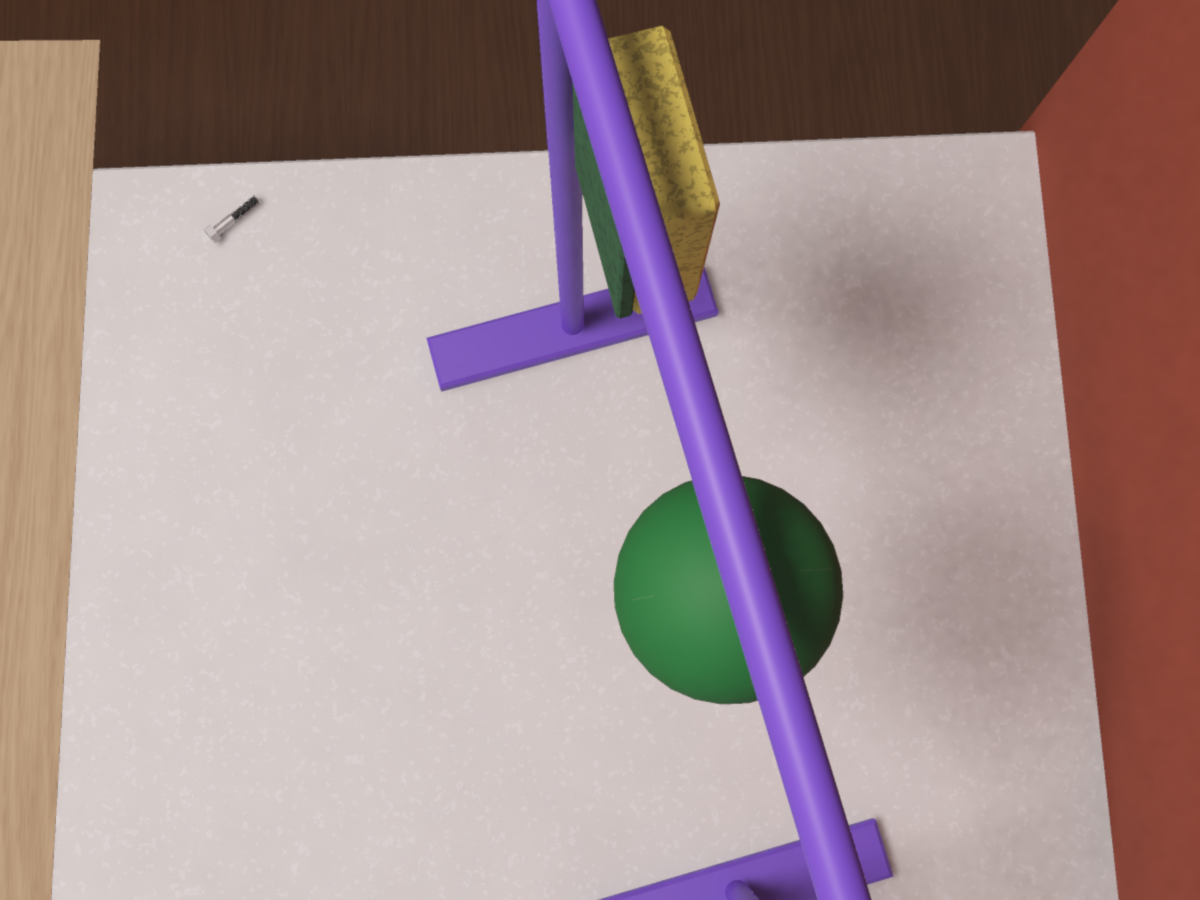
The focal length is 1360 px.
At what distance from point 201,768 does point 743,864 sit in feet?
0.95

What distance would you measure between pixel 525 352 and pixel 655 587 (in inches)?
15.42

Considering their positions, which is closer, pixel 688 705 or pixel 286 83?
pixel 688 705

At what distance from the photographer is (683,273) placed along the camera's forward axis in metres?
0.45

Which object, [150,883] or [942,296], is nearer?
[150,883]

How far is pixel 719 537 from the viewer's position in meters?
0.34

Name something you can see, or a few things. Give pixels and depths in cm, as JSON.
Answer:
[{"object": "ball", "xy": [692, 600], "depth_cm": 36.6}]

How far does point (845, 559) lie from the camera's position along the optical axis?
2.433 feet

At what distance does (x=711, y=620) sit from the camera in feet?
1.20

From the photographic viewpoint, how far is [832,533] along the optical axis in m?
0.74

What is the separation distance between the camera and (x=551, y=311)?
0.75 meters

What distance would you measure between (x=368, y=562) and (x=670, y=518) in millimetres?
391

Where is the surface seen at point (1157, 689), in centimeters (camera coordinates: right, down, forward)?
(26.7, 11.5, 65.0)

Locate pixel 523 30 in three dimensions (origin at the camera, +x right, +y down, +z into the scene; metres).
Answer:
(-0.084, -0.460, 1.492)

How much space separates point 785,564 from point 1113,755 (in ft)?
1.39

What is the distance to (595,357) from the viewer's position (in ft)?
2.50

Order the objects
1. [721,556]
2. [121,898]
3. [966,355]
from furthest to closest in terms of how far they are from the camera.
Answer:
[966,355]
[121,898]
[721,556]

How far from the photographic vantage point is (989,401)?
0.76 m
